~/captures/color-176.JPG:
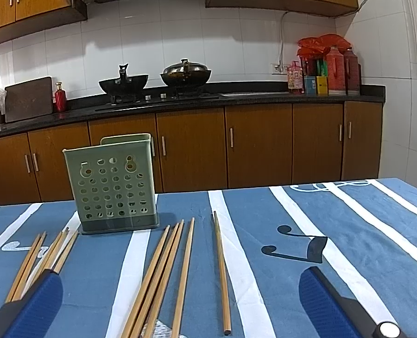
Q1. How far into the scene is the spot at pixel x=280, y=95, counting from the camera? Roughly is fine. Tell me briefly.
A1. Roughly 1677 mm.

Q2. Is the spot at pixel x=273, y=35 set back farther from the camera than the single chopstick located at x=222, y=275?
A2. Yep

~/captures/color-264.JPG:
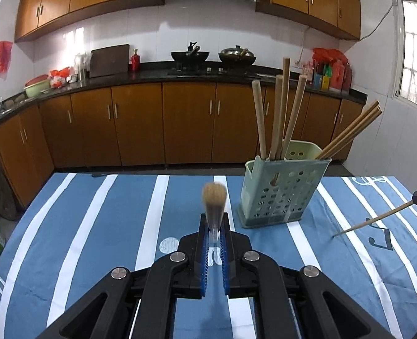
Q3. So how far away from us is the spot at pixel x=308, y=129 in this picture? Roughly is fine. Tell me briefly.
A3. Roughly 1500 mm from the viewpoint.

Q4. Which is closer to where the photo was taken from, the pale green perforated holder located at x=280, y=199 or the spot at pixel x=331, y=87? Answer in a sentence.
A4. I'd say the pale green perforated holder located at x=280, y=199.

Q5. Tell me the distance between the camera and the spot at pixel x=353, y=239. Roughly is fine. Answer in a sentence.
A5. The spot at pixel x=353, y=239 sits about 285 mm away.

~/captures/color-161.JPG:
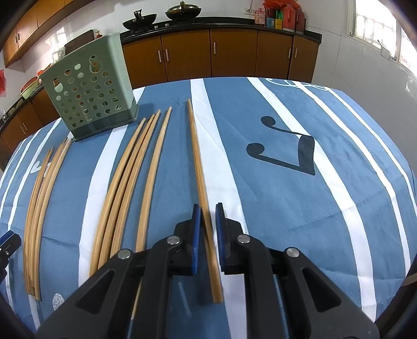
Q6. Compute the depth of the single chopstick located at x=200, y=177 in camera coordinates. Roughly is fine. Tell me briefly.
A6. About 149 mm from the camera.

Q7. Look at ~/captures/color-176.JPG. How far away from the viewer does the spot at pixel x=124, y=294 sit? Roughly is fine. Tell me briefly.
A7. 285 mm from the camera.

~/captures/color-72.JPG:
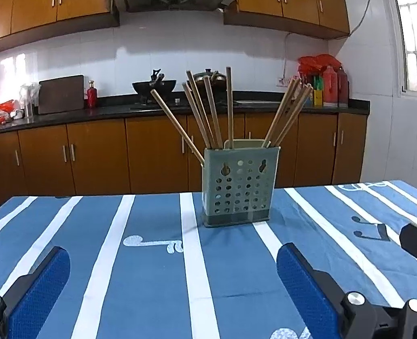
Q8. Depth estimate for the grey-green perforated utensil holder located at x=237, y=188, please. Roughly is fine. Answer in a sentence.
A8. Its depth is about 429 mm.

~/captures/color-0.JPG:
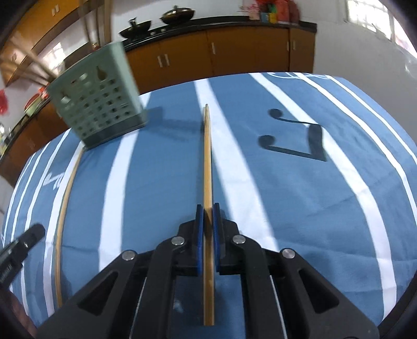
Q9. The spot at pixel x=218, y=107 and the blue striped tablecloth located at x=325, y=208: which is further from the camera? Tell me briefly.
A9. The spot at pixel x=218, y=107.

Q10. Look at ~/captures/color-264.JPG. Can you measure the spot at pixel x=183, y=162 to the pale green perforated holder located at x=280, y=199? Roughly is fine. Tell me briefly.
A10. Best guess: 1311 mm.

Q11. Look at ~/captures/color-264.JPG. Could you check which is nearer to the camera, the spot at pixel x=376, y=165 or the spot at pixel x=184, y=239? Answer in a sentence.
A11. The closer one is the spot at pixel x=184, y=239.

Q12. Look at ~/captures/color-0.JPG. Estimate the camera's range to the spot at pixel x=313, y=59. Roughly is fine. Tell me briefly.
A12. Looks like 1139 mm.

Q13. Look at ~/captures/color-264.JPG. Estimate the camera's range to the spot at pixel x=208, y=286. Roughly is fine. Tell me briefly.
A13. Somewhere near 228 mm.

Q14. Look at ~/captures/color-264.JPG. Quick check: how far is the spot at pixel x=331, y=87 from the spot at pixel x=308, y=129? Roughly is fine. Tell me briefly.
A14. 619 mm or so.

